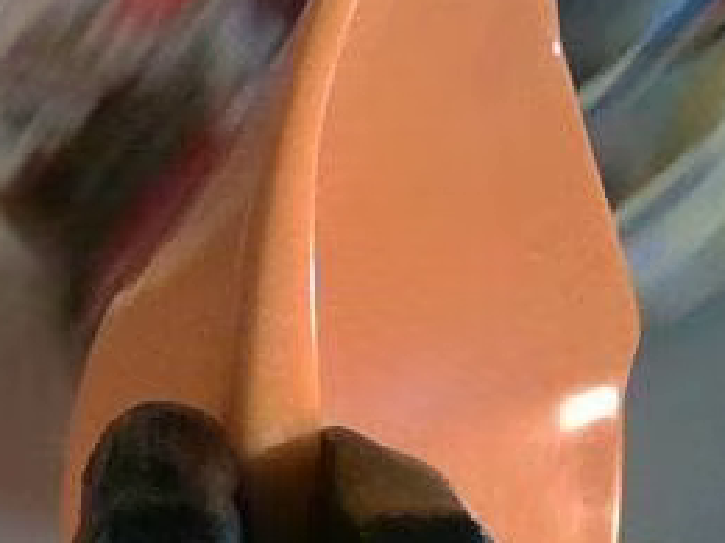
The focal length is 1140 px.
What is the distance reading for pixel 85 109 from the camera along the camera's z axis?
0.32 meters

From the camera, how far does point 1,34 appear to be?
10.53 inches

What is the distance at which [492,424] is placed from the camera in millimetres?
236

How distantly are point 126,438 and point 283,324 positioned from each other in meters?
0.02

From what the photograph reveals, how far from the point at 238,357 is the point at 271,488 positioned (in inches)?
0.46

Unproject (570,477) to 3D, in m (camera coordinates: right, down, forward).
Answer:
(0.044, 0.045, 0.254)

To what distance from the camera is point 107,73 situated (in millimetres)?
306

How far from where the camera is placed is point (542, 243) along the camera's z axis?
0.23 m

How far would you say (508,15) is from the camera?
0.20 meters

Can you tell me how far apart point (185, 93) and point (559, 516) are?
0.530 feet

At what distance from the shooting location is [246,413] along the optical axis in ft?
0.30

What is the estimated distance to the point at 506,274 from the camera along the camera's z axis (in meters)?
0.23

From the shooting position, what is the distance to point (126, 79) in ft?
1.03

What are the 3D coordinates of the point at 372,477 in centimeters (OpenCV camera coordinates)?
(0.1, 1.5, 8.4)

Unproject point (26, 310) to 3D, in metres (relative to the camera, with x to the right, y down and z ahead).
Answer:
(-0.092, 0.010, 0.304)
